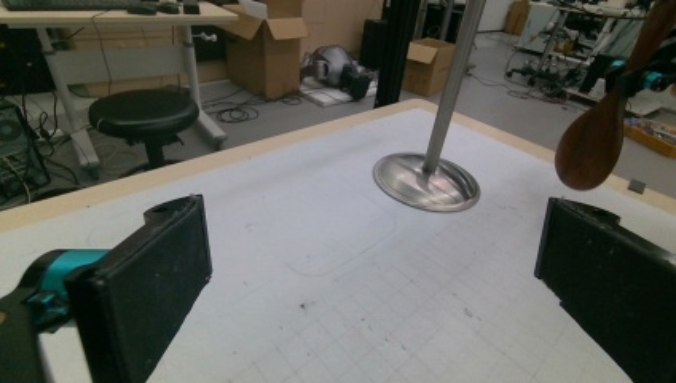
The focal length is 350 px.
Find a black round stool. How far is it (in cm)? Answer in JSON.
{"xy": [139, 115], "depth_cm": 104.1}
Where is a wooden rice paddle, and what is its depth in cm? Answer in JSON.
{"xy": [590, 144], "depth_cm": 37.8}
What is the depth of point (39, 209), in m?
0.37
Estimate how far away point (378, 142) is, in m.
0.58
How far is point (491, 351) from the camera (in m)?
0.28
